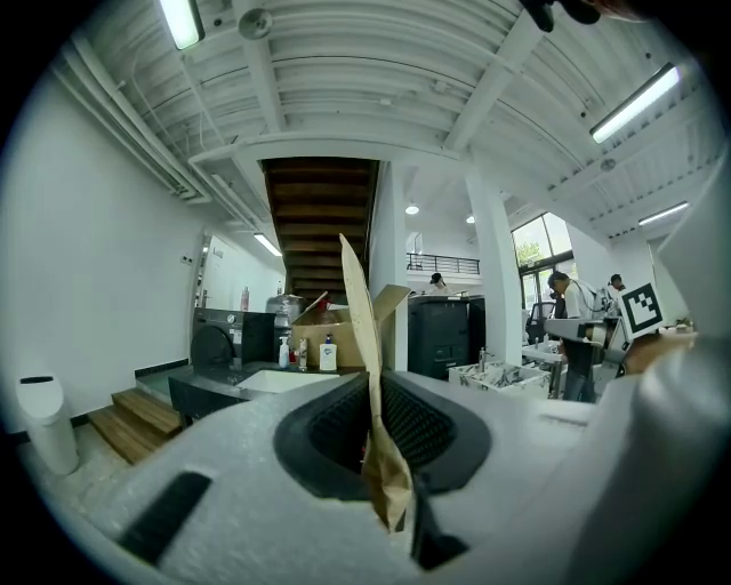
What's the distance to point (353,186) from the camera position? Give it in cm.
About 185.0 centimeters.

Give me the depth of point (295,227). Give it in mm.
About 2147 millimeters.

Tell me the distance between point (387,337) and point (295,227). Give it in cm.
About 184.8 centimeters.

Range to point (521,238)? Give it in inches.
About 199.7 inches.

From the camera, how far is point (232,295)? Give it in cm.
About 274.6 centimeters.

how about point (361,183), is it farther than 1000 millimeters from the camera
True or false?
True.

